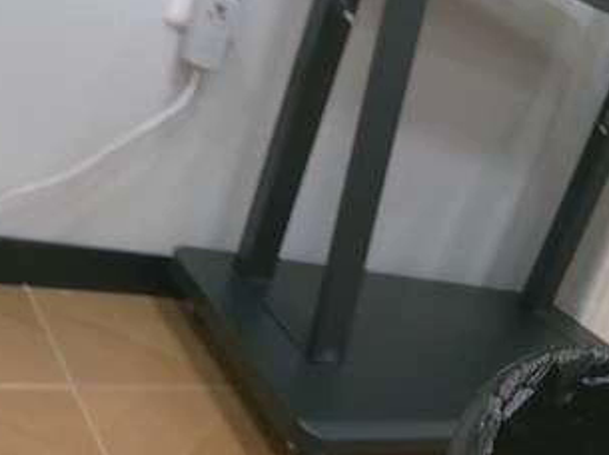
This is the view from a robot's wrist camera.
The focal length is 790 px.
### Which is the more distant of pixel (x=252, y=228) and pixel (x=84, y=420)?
pixel (x=252, y=228)

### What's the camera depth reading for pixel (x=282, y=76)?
1.08 meters

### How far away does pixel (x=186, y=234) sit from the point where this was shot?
1.11 meters

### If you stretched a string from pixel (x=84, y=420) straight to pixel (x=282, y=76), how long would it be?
0.52 meters

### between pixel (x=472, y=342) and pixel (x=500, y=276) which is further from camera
pixel (x=500, y=276)

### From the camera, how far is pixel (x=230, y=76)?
1.05 meters

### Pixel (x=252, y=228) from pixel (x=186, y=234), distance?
0.12 meters

